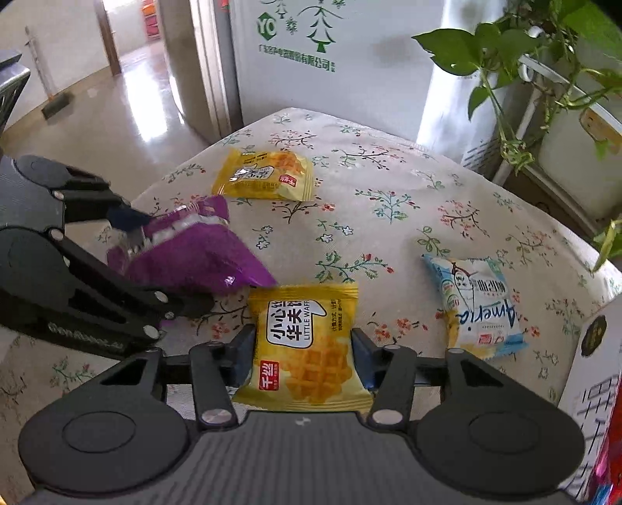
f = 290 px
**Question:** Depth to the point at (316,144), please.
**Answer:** 30.1 cm from the camera.

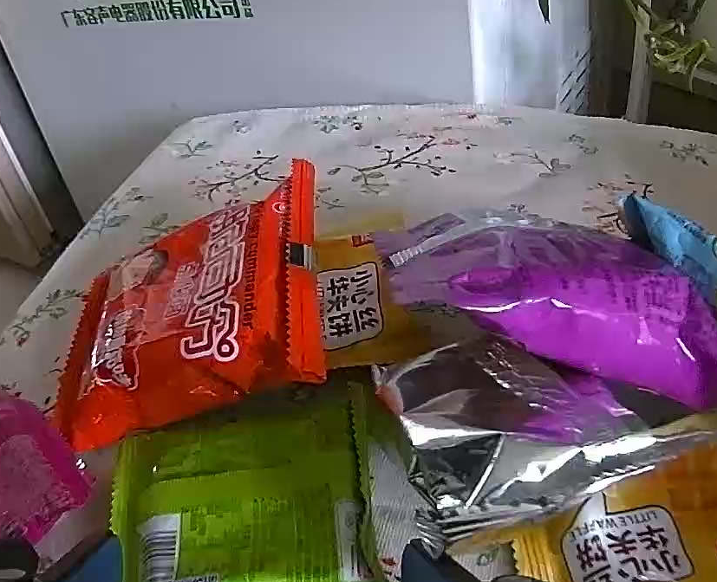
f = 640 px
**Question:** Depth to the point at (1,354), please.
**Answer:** 24.8 cm from the camera.

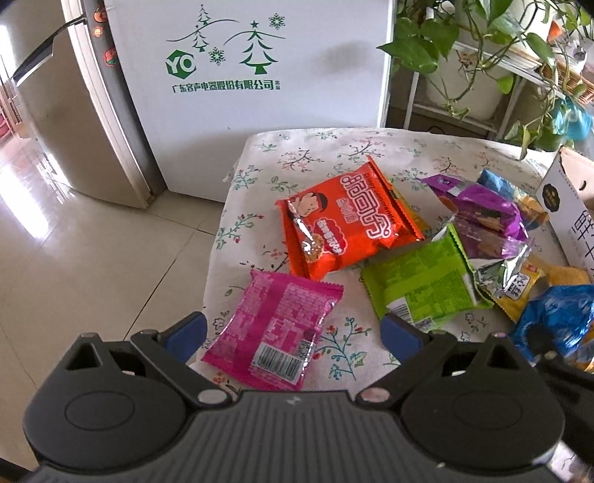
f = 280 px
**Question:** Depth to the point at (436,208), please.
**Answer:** 26.4 cm from the camera.

